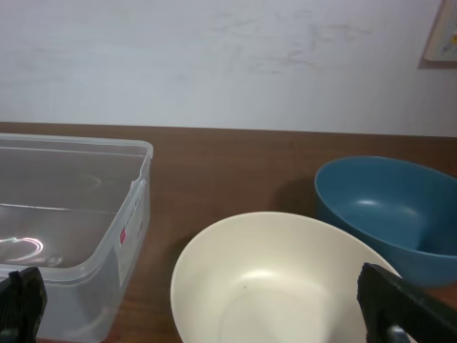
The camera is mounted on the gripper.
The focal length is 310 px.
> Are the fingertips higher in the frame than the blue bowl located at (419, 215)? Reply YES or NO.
NO
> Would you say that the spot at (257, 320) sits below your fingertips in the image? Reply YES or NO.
YES
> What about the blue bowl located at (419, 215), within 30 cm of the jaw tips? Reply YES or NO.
NO
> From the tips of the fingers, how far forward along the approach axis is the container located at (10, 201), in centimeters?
27.4
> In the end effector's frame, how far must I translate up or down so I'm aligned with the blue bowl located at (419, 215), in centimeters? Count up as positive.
-13.0
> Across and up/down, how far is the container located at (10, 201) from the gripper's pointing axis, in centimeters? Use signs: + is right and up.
[-24.0, -13.2]
